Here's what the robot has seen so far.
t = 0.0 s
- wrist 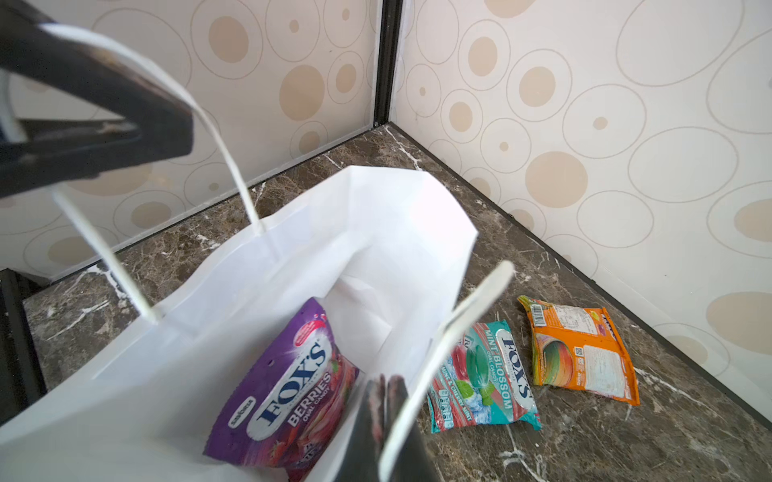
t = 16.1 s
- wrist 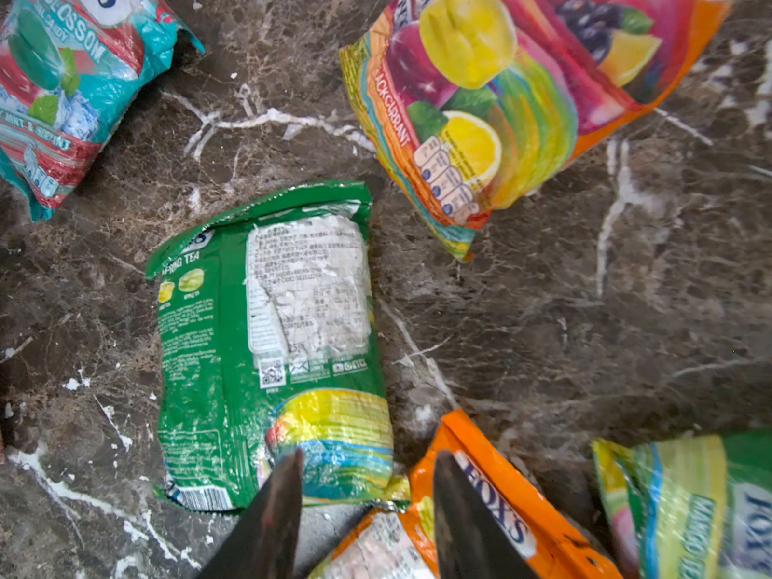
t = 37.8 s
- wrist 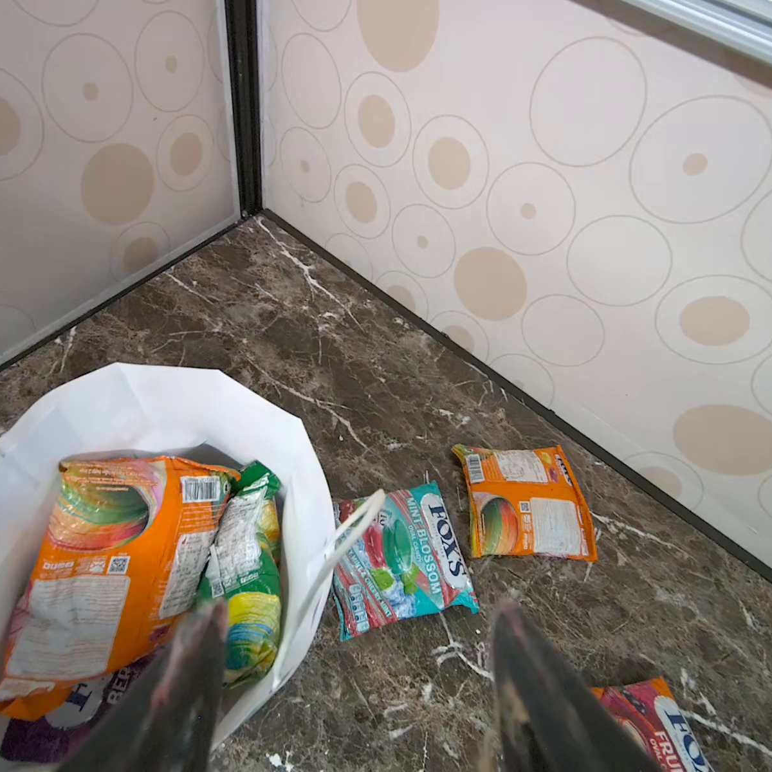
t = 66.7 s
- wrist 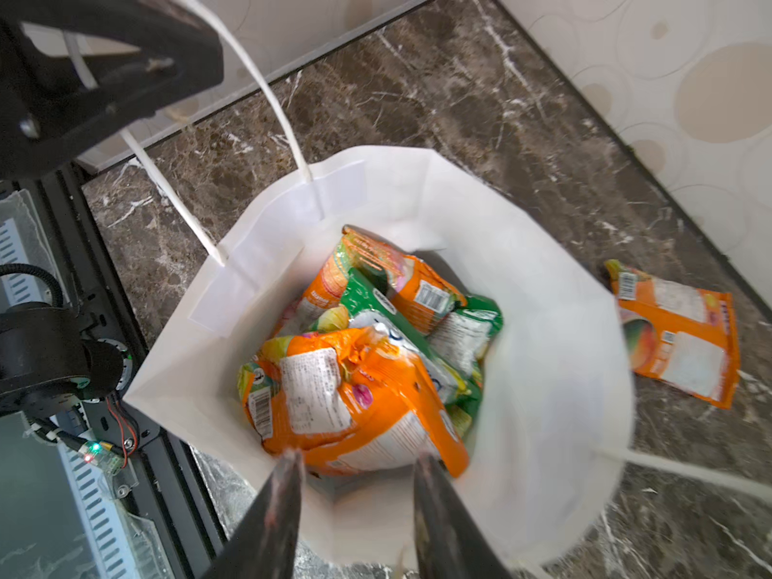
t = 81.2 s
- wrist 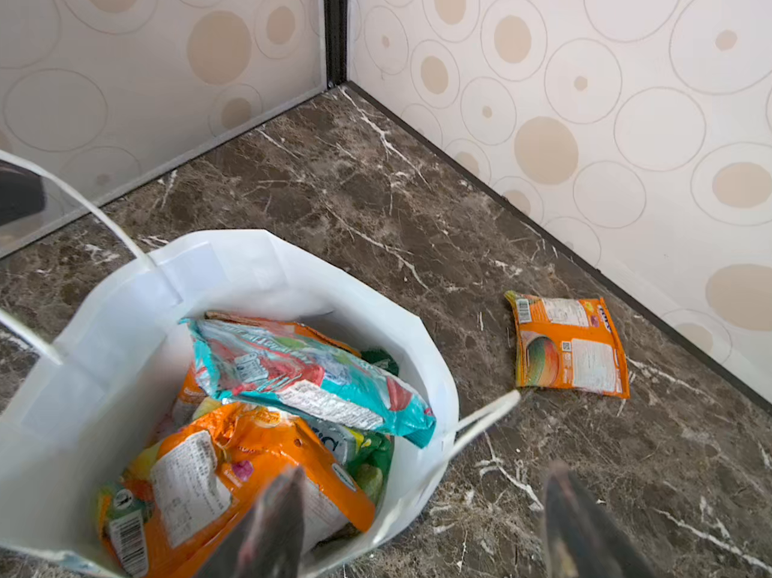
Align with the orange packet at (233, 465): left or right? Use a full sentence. With respect to the fingers, the orange packet at (233, 465) is located on the left.
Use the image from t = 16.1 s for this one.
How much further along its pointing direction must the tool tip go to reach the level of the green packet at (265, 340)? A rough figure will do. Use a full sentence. Looking down the gripper's axis, the fingertips are behind the green packet at (265, 340) by 0.06 m.
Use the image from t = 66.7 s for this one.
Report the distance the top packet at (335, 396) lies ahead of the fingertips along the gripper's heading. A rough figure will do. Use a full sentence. The gripper's remaining advance to be level with the top packet at (335, 396) is 0.09 m.
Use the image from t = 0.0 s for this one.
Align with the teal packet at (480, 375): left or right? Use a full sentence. To grasp the teal packet at (480, 375), the jaws have to slide right.
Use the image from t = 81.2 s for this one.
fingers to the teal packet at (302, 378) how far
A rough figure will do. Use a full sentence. Measured at the fingertips, my distance to the teal packet at (302, 378) is 0.16 m.
